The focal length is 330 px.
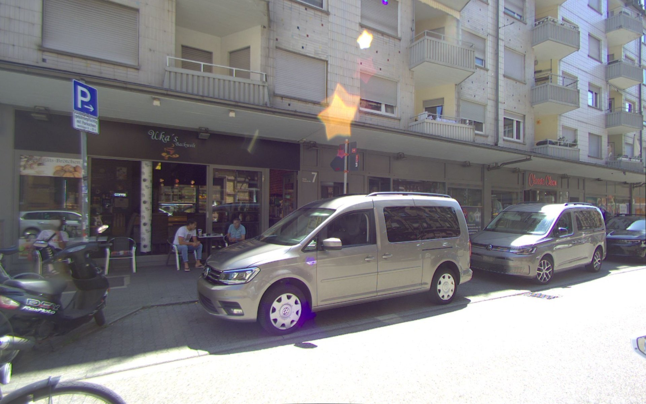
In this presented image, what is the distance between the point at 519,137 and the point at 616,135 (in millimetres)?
10879

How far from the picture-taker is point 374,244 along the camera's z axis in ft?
16.3

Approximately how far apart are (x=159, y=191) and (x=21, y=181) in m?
2.61

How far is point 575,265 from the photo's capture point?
9.63 m

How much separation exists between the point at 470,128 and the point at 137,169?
41.0 ft

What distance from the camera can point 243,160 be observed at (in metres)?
9.27

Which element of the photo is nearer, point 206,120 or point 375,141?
point 206,120

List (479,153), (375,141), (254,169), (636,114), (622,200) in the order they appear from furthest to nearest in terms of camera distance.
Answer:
(622,200)
(636,114)
(479,153)
(375,141)
(254,169)

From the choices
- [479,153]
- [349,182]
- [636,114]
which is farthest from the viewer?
[636,114]

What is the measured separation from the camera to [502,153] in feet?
42.8

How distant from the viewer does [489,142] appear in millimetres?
14377

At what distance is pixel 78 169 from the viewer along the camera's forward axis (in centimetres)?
744

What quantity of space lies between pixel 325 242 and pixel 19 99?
23.3ft

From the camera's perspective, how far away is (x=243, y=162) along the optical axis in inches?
366

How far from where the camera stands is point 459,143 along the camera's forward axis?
37.0 ft

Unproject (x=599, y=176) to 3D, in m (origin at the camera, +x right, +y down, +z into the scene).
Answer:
(16.87, -1.66, 20.37)

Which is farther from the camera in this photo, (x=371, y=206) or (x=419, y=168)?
(x=419, y=168)

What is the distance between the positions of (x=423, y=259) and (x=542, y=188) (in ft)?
54.5

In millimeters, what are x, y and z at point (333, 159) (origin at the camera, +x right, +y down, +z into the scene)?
(267, -1424, 10890)

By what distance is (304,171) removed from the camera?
34.1 ft

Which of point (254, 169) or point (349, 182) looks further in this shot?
point (349, 182)

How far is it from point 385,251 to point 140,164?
1109cm

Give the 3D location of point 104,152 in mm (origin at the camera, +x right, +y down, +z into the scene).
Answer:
(-5125, -1160, 7677)
